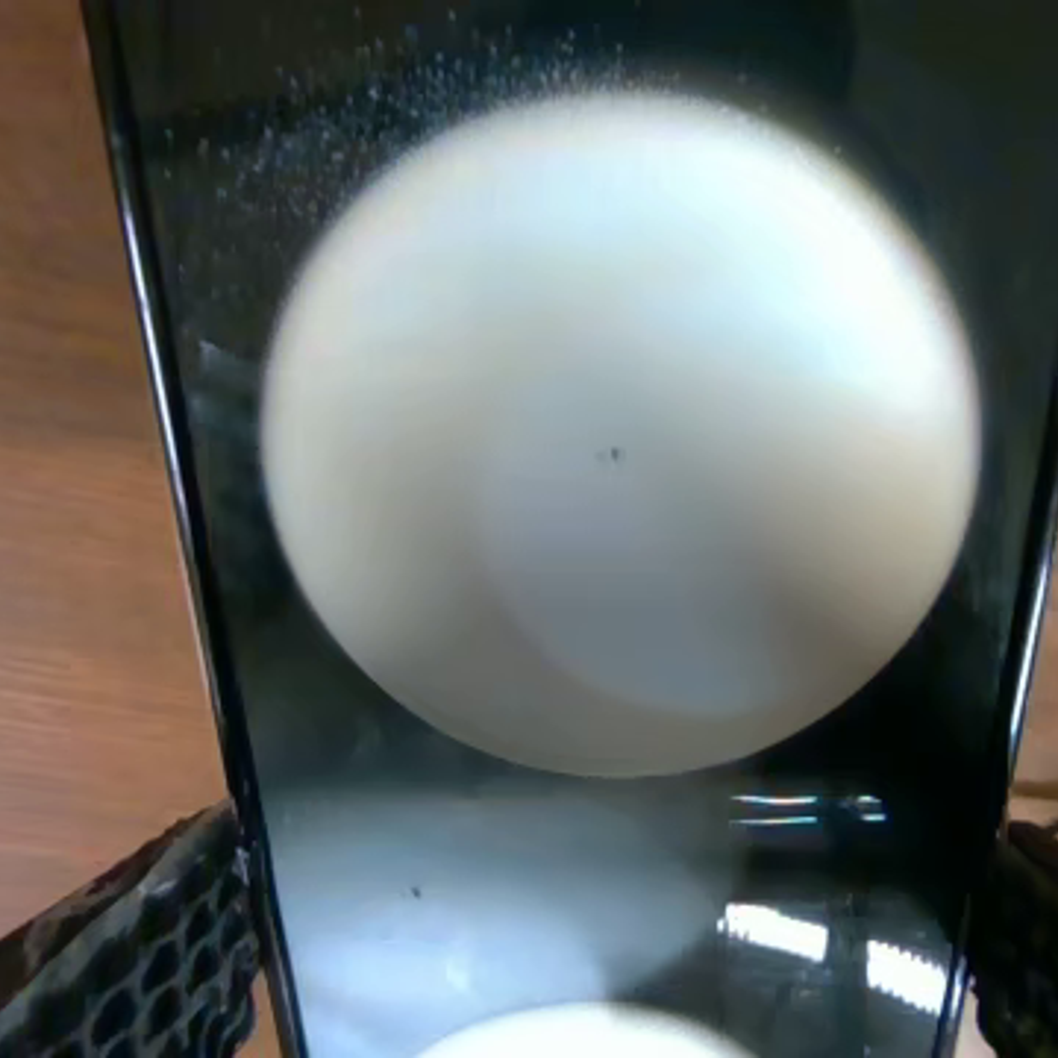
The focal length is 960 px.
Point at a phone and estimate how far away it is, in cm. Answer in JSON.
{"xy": [730, 897], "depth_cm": 9.3}
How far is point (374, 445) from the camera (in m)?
0.075
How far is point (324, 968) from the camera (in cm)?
9.5
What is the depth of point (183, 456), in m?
0.077
